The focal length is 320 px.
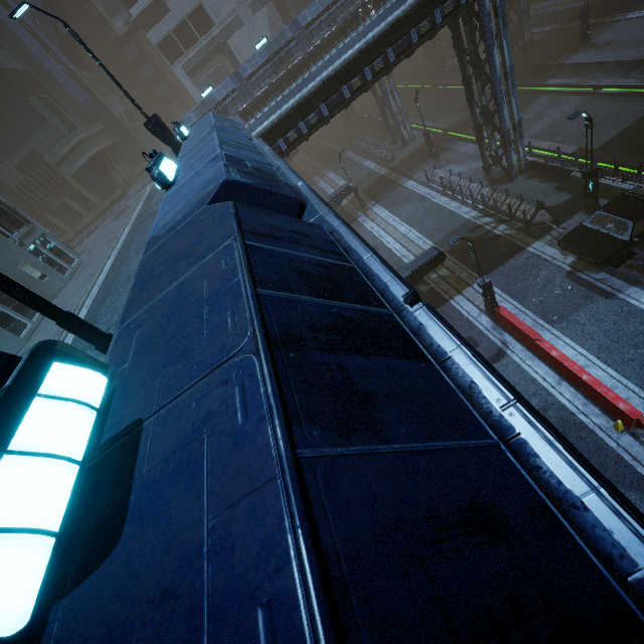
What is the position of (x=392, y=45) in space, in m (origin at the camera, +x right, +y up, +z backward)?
(3.45, 13.43, -15.66)

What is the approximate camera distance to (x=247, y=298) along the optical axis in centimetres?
160

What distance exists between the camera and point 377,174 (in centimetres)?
3322

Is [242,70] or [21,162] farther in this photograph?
[21,162]

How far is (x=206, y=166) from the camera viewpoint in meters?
4.74

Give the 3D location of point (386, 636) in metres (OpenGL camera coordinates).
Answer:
(0.13, -0.63, -0.65)

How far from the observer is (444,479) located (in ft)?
3.41

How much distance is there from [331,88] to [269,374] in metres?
18.5

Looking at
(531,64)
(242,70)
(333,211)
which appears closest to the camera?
(333,211)

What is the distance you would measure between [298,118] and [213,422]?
18.3 m

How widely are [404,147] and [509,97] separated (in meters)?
16.0

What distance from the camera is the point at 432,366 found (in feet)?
5.32

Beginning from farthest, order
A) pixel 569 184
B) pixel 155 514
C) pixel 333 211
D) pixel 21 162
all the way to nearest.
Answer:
1. pixel 21 162
2. pixel 569 184
3. pixel 333 211
4. pixel 155 514

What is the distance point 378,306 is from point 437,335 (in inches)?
67.8

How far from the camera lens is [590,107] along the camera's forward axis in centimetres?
2381

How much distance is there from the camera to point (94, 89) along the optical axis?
38.5 meters

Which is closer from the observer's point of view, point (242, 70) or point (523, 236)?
point (523, 236)

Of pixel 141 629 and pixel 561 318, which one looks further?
pixel 561 318

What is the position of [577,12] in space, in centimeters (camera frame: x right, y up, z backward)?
(2467, 2992, -3114)

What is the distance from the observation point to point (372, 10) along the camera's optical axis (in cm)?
2644

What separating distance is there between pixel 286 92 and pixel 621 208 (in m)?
17.6

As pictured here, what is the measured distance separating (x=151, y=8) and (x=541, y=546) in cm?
6180

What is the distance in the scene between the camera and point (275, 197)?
3.81 meters
